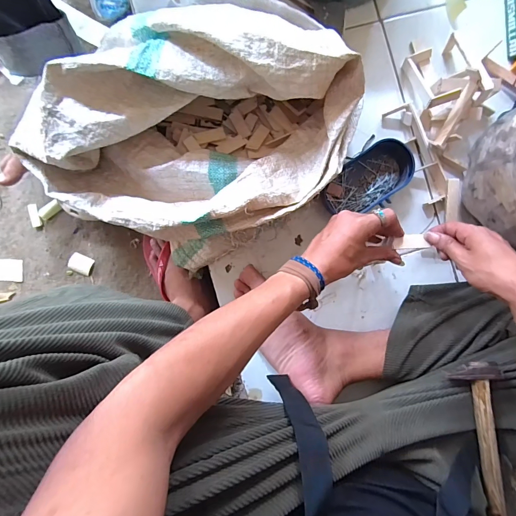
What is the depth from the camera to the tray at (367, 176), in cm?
53.6
